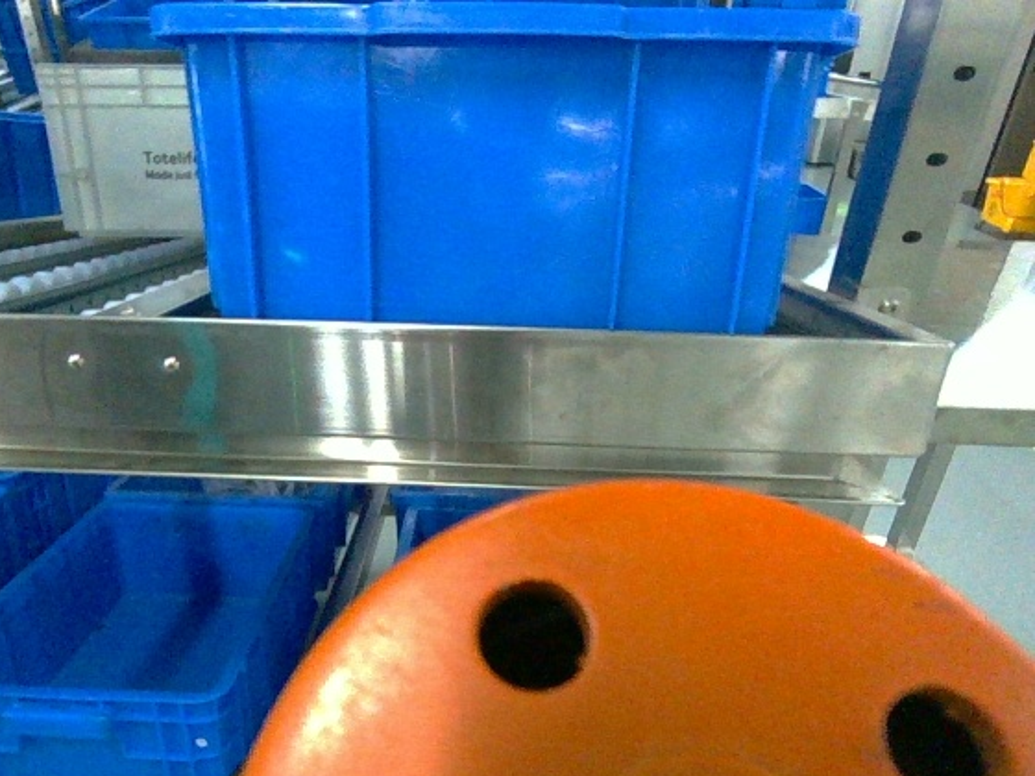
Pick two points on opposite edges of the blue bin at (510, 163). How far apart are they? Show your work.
Actual span ~ 31.3 cm
Opposite edges: (198, 155), (798, 171)
Span in the image = sqrt((798 - 198)**2 + (171 - 155)**2) = 600 px
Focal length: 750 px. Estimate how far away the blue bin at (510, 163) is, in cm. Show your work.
Distance = focal length * actual span / span in the image = 750 * 31.3 / 600 = 39.1 cm
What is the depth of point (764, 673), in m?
0.067
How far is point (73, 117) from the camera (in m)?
1.006
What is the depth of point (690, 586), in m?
0.072
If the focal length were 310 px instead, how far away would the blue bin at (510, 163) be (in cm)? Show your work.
Distance = focal length * actual span / span in the image = 310 * 31.3 / 600 = 16.2 cm
